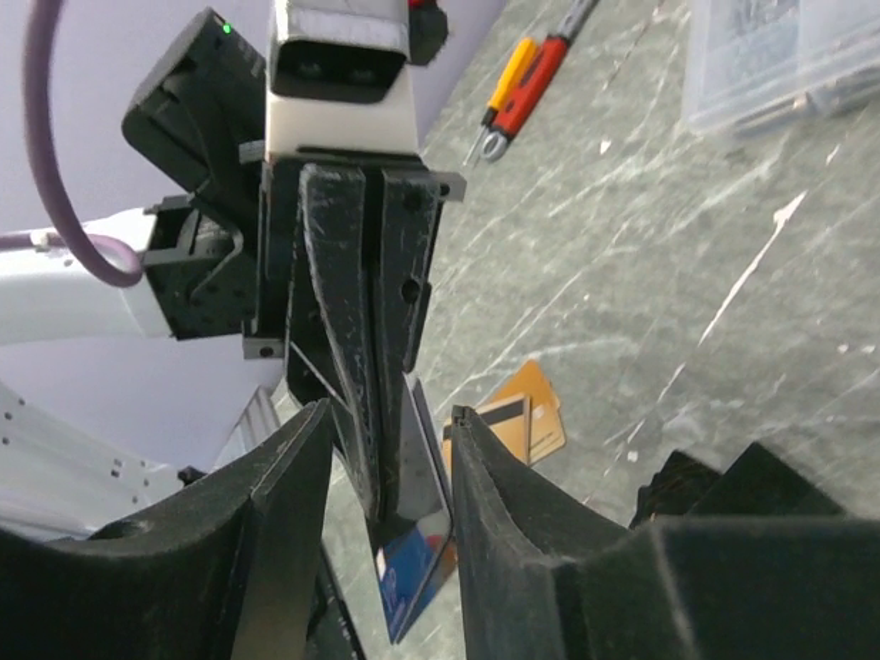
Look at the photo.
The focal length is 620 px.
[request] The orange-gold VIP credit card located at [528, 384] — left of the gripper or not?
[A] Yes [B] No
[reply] B
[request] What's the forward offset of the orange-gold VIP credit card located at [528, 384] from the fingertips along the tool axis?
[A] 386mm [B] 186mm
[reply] B
